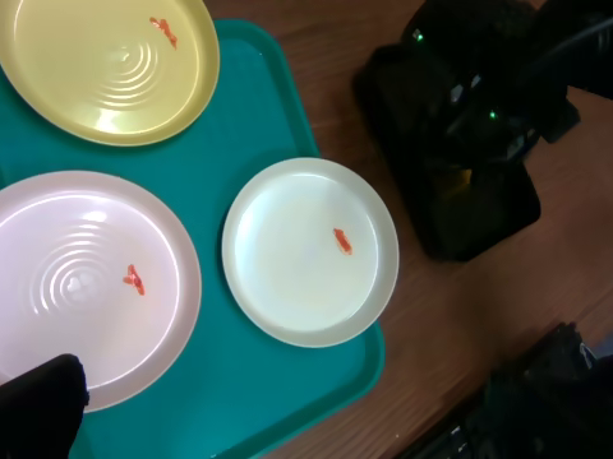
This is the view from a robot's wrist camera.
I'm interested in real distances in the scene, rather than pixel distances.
**Question:** Measure the straight-line distance from the spot at x=79, y=379 to the spot at x=196, y=388. Round it. Say it as you would aloud.
**Answer:** Twenty-nine centimetres.

**Question:** Depth of the spot at x=231, y=227 minus depth of the spot at x=79, y=379? Round it. Say it as you would aloud.
**Answer:** Twenty-nine centimetres.

**Question:** I'd like the distance from the camera to the spot at x=584, y=19. Round it. Say it as you would aloud.
**Answer:** Twenty-five centimetres.

